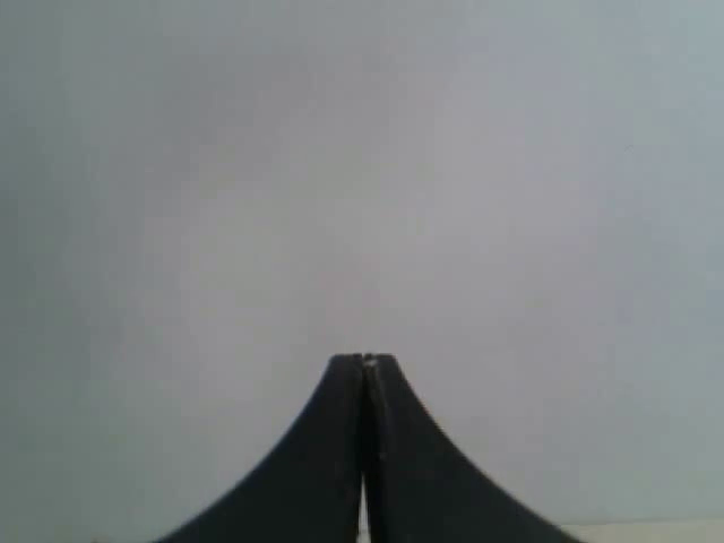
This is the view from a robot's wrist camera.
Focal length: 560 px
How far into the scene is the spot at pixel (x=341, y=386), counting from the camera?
9.9 centimetres.
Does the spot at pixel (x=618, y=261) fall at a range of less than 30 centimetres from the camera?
nope
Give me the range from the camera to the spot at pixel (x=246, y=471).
Roughly 70.2 centimetres.
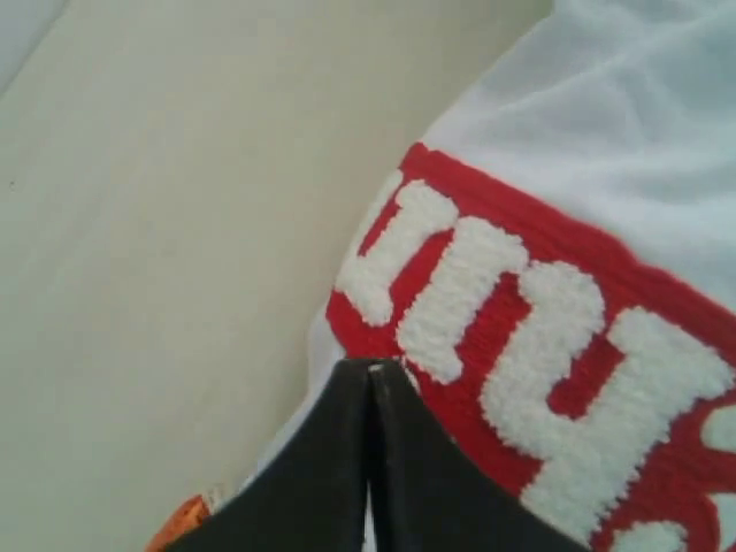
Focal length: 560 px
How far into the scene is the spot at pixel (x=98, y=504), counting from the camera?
24.5 centimetres.
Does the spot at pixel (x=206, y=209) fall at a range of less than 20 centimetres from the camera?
nope
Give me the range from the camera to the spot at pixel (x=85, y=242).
Roughly 26.8 centimetres.
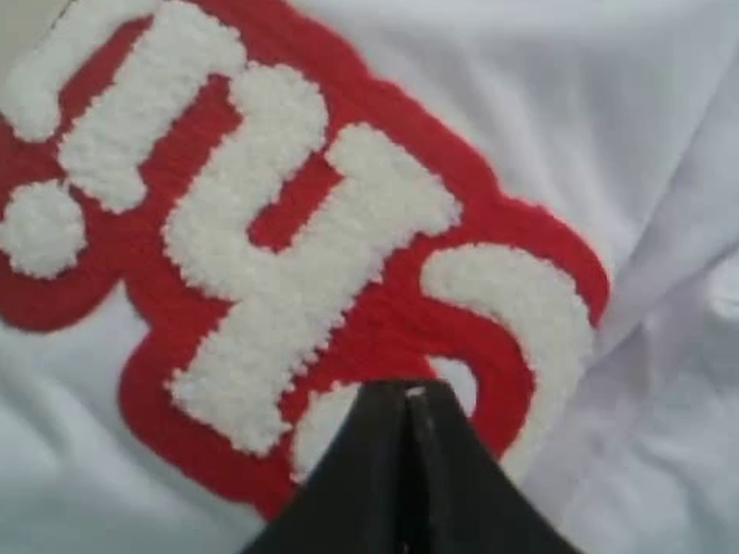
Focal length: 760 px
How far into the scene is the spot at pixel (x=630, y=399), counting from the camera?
19.4 centimetres.
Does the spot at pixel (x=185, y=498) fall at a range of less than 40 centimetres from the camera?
yep
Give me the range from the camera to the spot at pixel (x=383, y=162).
Roughly 19.7 centimetres.
